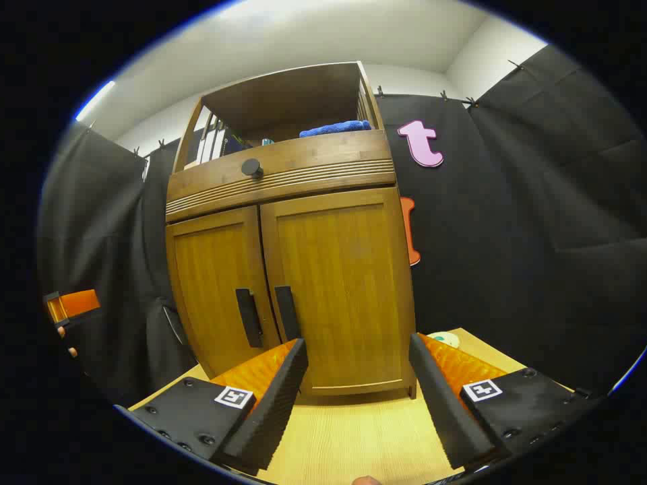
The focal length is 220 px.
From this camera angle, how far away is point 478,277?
864mm

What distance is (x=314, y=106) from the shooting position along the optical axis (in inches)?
30.92

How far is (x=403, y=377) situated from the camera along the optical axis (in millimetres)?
390

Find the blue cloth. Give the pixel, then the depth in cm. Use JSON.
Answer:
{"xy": [335, 127], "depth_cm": 46.6}

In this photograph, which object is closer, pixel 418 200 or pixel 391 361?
pixel 391 361

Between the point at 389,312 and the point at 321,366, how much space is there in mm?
212

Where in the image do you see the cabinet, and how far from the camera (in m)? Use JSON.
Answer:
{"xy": [289, 269], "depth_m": 0.412}

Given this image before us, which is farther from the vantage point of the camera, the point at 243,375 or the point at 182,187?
the point at 182,187

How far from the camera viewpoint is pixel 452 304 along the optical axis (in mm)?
883

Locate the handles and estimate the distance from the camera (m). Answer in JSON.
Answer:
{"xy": [287, 312], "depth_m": 0.393}

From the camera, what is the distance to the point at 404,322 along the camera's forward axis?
38.5 centimetres

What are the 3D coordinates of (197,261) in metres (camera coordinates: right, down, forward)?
(-0.294, 0.047, 0.441)

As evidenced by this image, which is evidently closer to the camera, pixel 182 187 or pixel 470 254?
pixel 182 187

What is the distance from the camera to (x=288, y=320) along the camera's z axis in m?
0.39

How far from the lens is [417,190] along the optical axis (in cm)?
94.7

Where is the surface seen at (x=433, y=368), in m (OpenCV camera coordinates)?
(0.055, 0.075, 0.083)

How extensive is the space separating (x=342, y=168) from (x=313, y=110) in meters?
0.67

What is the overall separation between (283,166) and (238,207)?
0.440 ft

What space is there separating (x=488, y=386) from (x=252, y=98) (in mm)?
1058

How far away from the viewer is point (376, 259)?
391 mm
